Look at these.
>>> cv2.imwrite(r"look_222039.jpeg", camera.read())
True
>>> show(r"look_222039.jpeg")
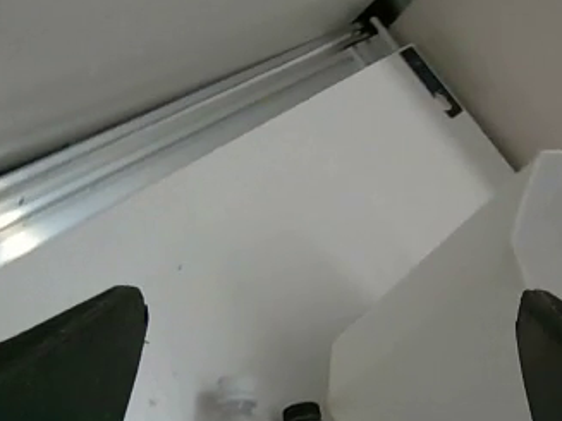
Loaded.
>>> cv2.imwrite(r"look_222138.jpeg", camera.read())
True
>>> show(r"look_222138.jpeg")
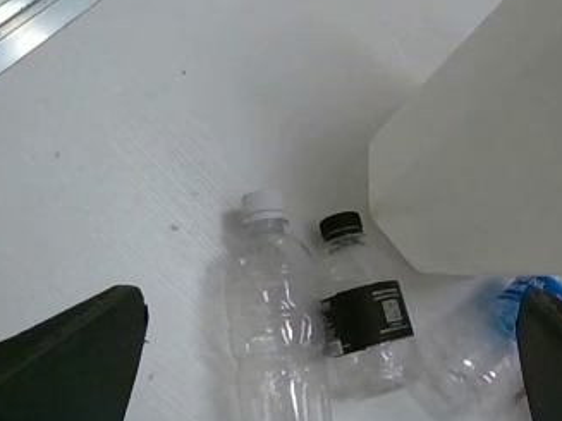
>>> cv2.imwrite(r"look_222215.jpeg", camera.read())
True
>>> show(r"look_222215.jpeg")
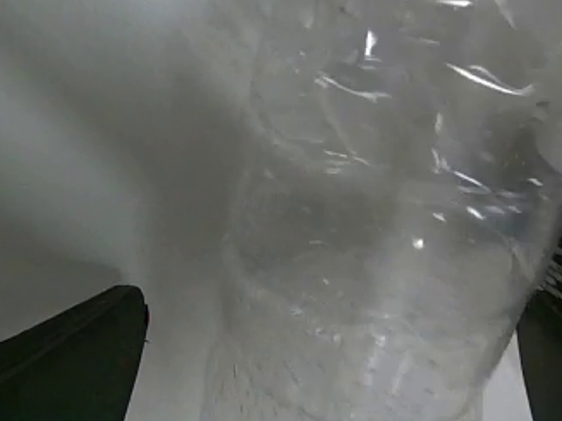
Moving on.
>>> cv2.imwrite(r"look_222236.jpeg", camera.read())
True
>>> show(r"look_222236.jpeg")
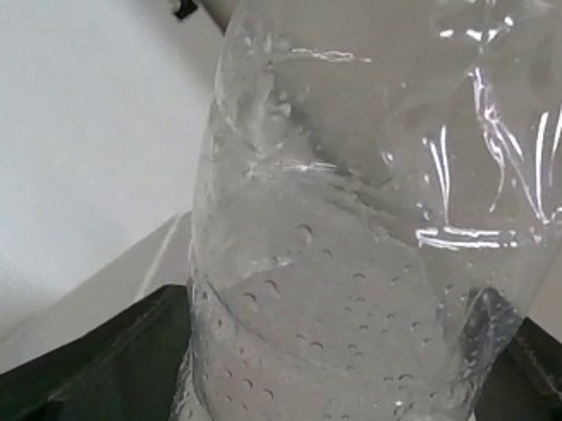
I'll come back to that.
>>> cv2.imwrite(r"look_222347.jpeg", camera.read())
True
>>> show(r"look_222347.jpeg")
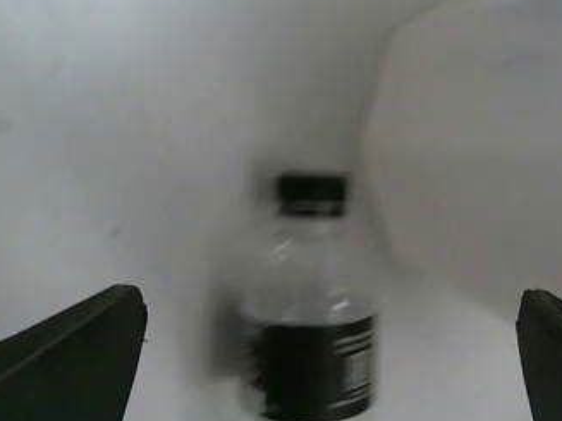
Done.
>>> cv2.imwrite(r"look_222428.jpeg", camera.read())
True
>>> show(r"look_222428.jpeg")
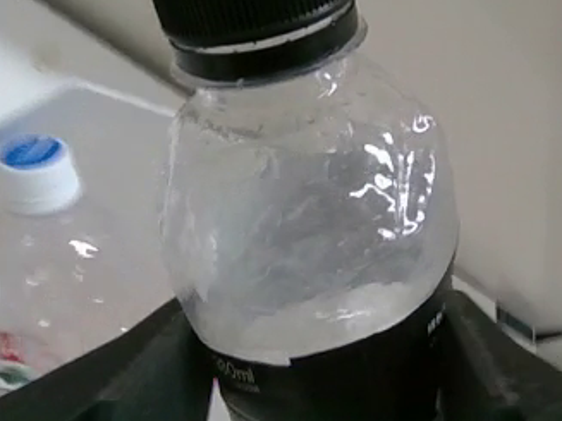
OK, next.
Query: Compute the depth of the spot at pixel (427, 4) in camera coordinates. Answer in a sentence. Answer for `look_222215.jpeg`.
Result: It's about 129 millimeters away.
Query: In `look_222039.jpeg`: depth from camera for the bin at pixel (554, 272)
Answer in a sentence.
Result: It's 518 millimeters away.
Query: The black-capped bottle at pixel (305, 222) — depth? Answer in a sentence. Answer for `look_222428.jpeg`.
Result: The camera is 106 millimeters from the black-capped bottle at pixel (305, 222).
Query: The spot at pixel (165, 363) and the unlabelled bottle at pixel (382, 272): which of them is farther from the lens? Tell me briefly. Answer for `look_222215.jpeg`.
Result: The spot at pixel (165, 363), I'd say.
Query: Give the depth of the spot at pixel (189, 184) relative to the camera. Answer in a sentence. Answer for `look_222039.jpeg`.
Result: It's 648 millimeters away.
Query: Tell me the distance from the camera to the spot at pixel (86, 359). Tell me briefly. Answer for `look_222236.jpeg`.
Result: Roughly 103 millimeters.
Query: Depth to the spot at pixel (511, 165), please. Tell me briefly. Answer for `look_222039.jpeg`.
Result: Maybe 882 millimeters.
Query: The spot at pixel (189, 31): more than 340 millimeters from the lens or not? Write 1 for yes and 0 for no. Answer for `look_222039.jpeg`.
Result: 1
